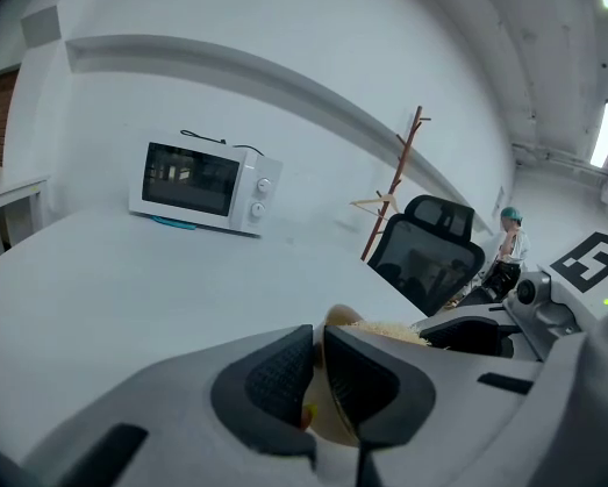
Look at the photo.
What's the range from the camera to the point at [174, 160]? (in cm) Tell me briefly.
Approximately 40.1 centimetres.

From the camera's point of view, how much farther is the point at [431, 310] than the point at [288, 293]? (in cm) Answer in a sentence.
The point at [431, 310] is 23.5 centimetres farther back.

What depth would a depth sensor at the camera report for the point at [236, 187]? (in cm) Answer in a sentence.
Its depth is about 47.2 centimetres.

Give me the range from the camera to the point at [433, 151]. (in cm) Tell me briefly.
107.2 centimetres or so.

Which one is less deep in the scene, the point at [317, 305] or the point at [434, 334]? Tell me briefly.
The point at [434, 334], by the look of it.

